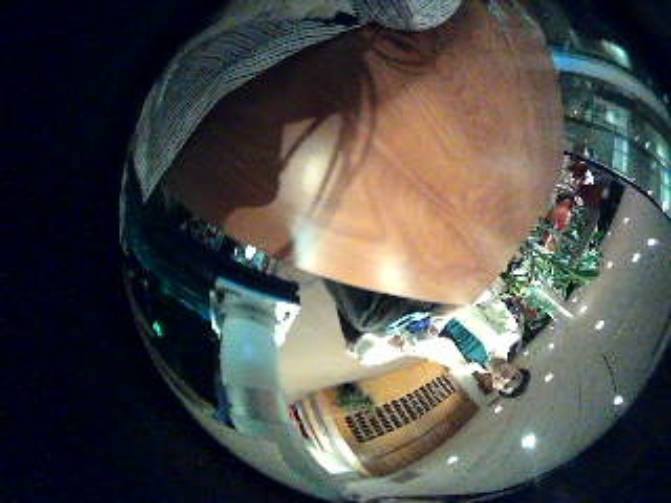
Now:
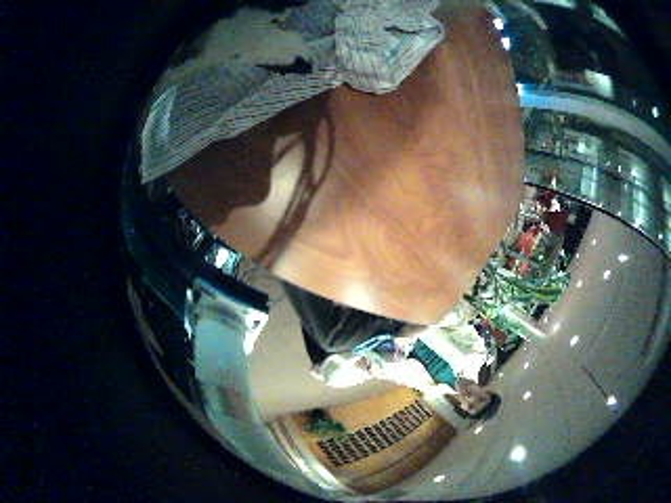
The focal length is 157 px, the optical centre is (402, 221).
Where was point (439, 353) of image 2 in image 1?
[472, 331]
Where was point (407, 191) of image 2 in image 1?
[449, 160]
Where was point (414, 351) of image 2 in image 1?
[446, 328]
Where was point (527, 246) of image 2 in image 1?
[561, 220]
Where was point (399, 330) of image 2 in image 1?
[433, 308]
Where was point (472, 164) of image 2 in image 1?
[517, 128]
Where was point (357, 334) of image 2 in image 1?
[390, 313]
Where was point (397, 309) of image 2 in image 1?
[432, 291]
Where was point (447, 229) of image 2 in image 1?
[491, 203]
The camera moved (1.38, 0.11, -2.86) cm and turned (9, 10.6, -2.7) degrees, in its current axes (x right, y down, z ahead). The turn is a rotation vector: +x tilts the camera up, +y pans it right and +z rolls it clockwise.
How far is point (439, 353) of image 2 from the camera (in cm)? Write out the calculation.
Match in image 1: (472, 331)
Lens distortion: too large to triangulate
Depth by eye ≈ 63.0 cm
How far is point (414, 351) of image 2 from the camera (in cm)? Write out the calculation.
Match in image 1: (446, 328)
Lens distortion: too large to triangulate
Depth by eye ≈ 70.8 cm
